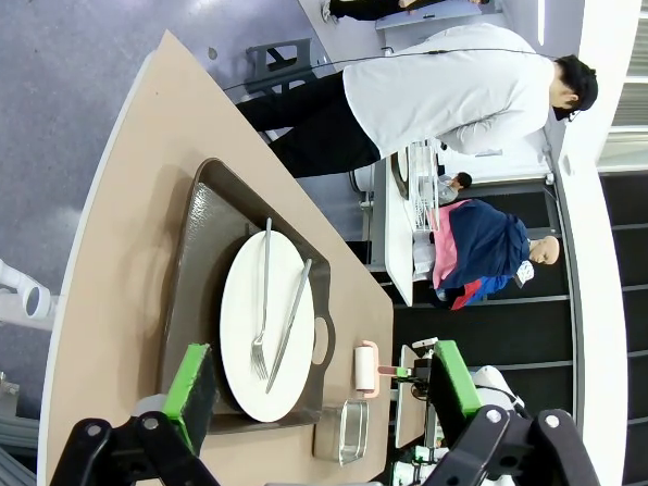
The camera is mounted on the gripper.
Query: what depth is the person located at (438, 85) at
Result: The person located at (438, 85) sits about 1111 millimeters away.
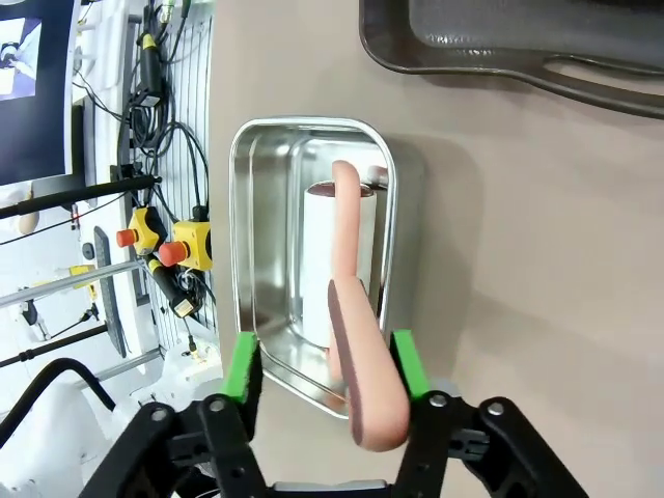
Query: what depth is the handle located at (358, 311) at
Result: The handle located at (358, 311) sits about 149 millimeters away.
